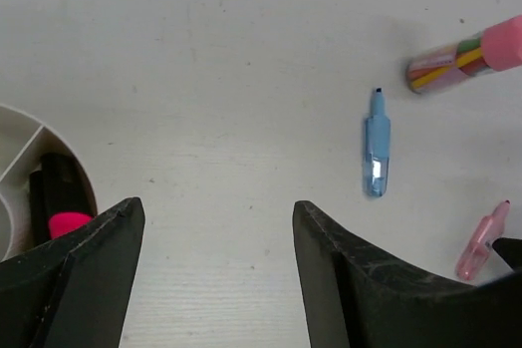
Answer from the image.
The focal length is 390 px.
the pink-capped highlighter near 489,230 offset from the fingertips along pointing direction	145 mm.
